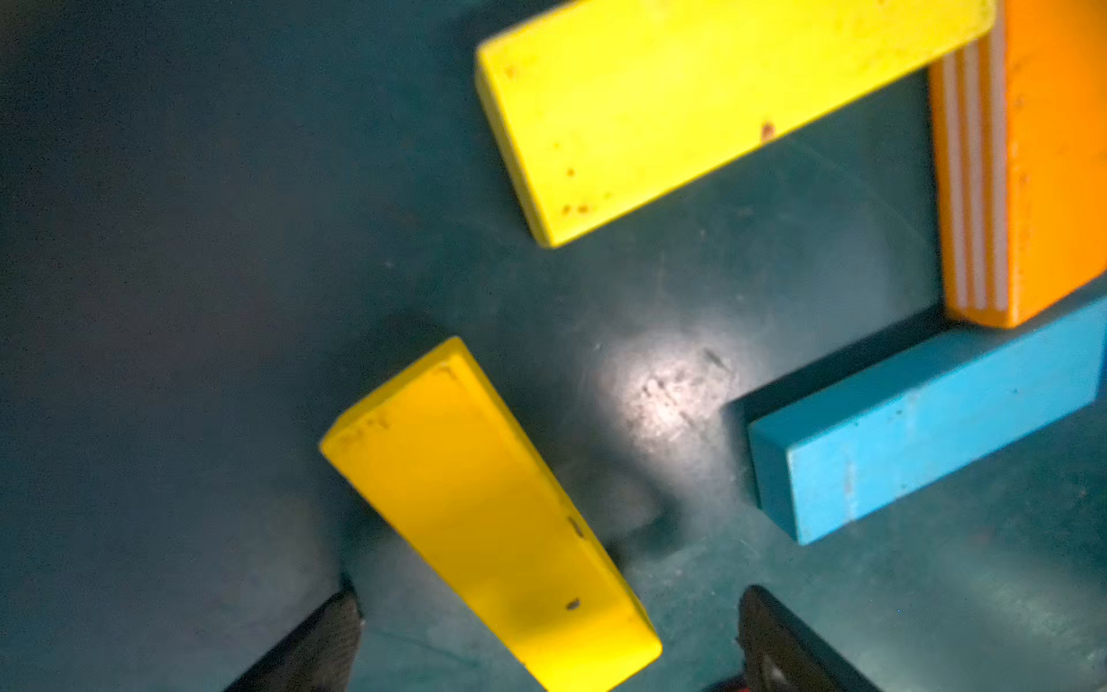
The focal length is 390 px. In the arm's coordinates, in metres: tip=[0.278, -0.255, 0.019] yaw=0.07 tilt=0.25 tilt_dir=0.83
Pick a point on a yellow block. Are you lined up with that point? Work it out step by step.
Yellow block: at (432, 450)
Going straight down, the gripper lands at: (547, 589)
Offset right in the image: about -0.023 m
Offset up in the image: about 0.042 m
Image right, in the arm's axes = (cos(yaw), sin(yaw)) = (cos(0.07), sin(0.07)) = (0.998, 0.070)
Image up, in the arm's axes = (-sin(yaw), cos(yaw)) = (-0.070, 0.998)
Move = offset right * image right + offset up * image up = -0.023 * (0.998, 0.070) + 0.042 * (-0.070, 0.998) = (-0.026, 0.040) m
New position = tip + move = (0.278, -0.255) + (-0.026, 0.040) = (0.252, -0.215) m
Distance to move = sqrt((-0.026)^2 + 0.040^2) = 0.048 m
Lined up (within 0.02 m)? 0.048 >= 0.02, so no
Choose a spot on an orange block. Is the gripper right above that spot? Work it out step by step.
Orange block: at (989, 82)
Going straight down, the gripper lands at: (547, 589)
Offset right in the image: about 0.084 m
Offset up in the image: about 0.103 m
Image right, in the arm's axes = (cos(yaw), sin(yaw)) = (cos(0.07), sin(0.07)) = (0.998, 0.070)
Image up, in the arm's axes = (-sin(yaw), cos(yaw)) = (-0.070, 0.998)
Move = offset right * image right + offset up * image up = 0.084 * (0.998, 0.070) + 0.103 * (-0.070, 0.998) = (0.077, 0.109) m
New position = tip + move = (0.278, -0.255) + (0.077, 0.109) = (0.355, -0.146) m
Distance to move = sqrt(0.077^2 + 0.109^2) = 0.133 m
Lined up (within 0.02 m)? 0.133 >= 0.02, so no
